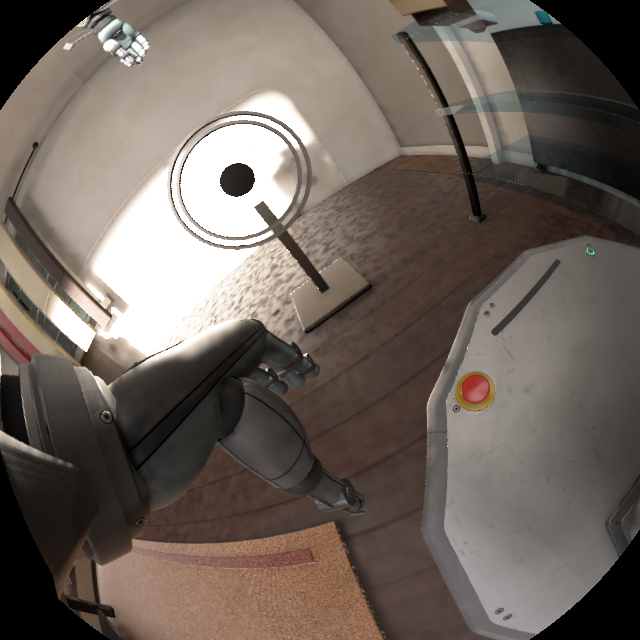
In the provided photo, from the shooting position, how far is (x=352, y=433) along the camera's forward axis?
513mm

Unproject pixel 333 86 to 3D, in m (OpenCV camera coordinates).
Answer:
(0.118, -2.041, 1.271)

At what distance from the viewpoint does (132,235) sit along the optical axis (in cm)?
151.1

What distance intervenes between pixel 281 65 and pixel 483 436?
8.081ft

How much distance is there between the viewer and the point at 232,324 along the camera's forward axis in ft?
0.383

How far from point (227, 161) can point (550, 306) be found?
210.2 cm

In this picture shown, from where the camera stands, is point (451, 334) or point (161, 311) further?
point (161, 311)

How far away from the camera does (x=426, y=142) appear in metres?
1.393

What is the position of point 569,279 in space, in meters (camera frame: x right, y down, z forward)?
(0.351, -0.057, 0.183)

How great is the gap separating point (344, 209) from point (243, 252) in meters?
1.017

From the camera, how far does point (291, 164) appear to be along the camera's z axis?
1644 millimetres

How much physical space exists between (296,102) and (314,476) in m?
2.263

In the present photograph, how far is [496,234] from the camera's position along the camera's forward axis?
0.617 m

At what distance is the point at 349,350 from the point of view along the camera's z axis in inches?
27.10

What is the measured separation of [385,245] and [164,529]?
1.613 metres

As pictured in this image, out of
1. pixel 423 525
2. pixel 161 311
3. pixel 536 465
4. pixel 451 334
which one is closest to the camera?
pixel 536 465

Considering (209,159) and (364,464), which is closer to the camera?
(364,464)

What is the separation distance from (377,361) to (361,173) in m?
1.939

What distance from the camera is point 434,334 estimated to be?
0.558 metres

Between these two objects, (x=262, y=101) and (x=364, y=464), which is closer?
(x=364, y=464)

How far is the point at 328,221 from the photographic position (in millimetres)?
1473

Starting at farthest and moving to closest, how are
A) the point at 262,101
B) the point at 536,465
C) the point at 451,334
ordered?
the point at 262,101 > the point at 451,334 > the point at 536,465

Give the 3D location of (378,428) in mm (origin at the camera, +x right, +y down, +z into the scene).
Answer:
(137, 254, 487)
